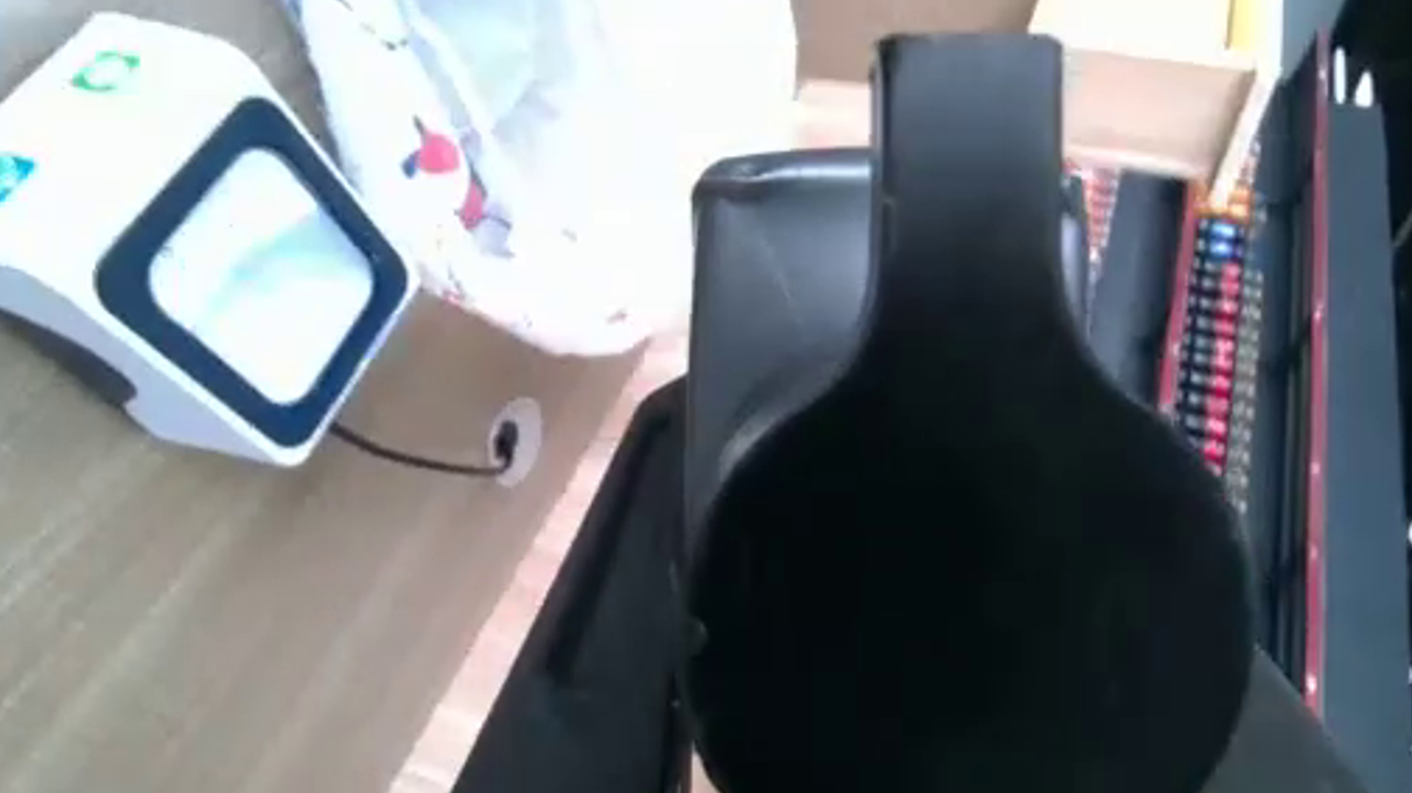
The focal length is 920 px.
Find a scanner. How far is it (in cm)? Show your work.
Location: (180, 264)
Edge pixels: (85, 350), (276, 94)
Size in the image = √((276 − 85)² + (350 − 94)²) = 319 px
True size ≈ 9.3 cm
Depth = focal length × true size / size in the image = 920 × 9.3 / 319 = 26.8 cm
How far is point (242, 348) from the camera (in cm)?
28.5
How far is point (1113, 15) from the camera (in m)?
0.856
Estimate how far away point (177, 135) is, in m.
0.252
